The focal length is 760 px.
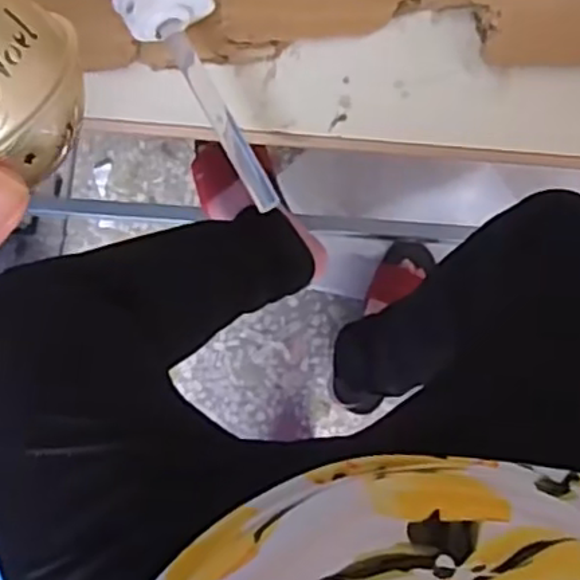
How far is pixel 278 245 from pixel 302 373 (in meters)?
0.289

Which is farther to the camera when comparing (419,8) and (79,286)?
(79,286)

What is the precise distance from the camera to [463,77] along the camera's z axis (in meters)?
0.265

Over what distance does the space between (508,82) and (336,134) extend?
2.57 inches

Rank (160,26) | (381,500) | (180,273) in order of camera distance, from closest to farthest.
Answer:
1. (160,26)
2. (381,500)
3. (180,273)

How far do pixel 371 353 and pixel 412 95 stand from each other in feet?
2.021

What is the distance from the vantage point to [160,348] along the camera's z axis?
64.1 centimetres

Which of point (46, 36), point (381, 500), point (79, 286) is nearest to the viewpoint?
point (46, 36)

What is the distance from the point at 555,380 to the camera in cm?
53.0

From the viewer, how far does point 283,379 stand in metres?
1.037

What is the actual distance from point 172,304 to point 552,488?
15.62 inches

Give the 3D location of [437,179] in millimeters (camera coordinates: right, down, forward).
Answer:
(193, -146, 975)

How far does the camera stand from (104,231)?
1087 mm

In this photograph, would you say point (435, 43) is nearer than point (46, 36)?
No

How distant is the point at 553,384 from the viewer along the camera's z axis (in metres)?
0.528

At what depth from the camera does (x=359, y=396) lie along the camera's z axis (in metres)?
0.881

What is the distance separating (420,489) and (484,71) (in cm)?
17.4

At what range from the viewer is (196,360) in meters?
1.047

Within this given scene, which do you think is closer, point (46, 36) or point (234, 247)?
point (46, 36)

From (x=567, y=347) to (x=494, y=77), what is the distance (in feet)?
1.088

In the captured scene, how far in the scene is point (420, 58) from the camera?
10.50 inches

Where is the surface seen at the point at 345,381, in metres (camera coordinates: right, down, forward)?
(0.067, 0.106, 0.904)

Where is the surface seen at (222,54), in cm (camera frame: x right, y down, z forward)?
(-2.4, -8.5, 26.9)
